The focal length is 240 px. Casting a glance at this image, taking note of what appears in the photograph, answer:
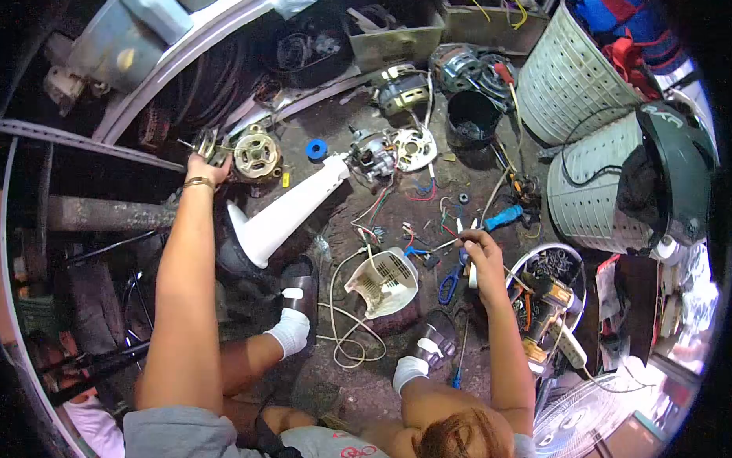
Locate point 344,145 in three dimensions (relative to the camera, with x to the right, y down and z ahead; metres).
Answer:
(-0.054, -0.216, 0.604)

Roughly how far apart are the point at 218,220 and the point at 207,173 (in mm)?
111

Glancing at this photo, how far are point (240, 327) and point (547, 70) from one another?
87.6 centimetres

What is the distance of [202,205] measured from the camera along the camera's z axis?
30.7 centimetres

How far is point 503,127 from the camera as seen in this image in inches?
21.56

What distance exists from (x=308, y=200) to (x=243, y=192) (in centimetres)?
26.0

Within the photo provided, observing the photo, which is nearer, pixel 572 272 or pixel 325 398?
pixel 572 272

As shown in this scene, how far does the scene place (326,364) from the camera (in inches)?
23.87

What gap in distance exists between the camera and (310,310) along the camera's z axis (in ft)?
1.854

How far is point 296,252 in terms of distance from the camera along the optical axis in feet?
1.972

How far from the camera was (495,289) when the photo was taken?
0.329 m

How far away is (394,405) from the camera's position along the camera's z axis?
1.915ft

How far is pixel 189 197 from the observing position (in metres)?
0.291

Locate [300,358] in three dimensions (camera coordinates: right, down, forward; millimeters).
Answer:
(-184, 372, 608)

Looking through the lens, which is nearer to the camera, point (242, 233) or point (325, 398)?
point (242, 233)

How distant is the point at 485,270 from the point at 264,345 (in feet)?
1.364

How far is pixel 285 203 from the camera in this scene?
19.35 inches

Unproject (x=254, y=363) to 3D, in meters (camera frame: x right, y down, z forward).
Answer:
(-0.190, 0.232, 0.340)

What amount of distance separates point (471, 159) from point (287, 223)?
46.7cm

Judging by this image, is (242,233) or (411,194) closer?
(242,233)

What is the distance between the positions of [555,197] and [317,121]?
25.66 inches
